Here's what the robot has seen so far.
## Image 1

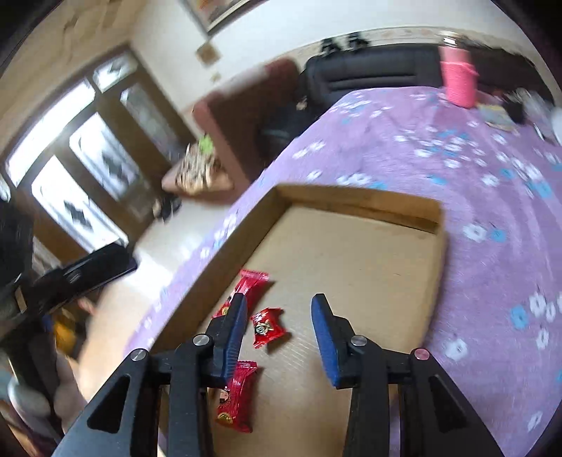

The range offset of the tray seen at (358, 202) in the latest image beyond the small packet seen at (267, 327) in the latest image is 0.034 m.
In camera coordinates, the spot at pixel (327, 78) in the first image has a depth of 1.143 m.
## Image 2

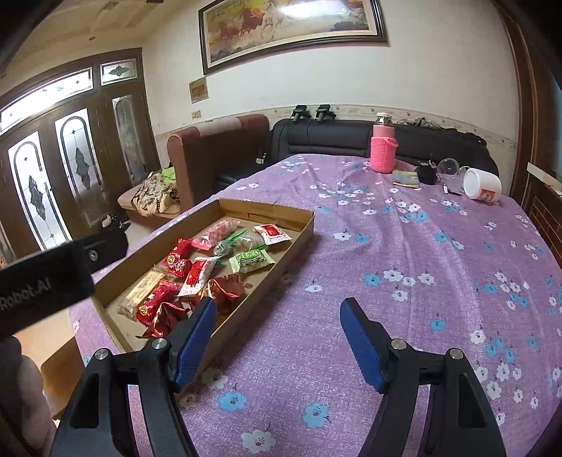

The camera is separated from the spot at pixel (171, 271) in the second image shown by 0.271 m.
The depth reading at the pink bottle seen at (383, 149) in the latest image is 0.537 m.
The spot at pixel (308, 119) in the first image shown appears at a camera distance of 1.213 m.
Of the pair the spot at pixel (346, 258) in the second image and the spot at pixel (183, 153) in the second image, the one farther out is the spot at pixel (183, 153) in the second image.
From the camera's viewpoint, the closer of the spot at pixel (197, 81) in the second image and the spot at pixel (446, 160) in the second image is the spot at pixel (446, 160) in the second image.
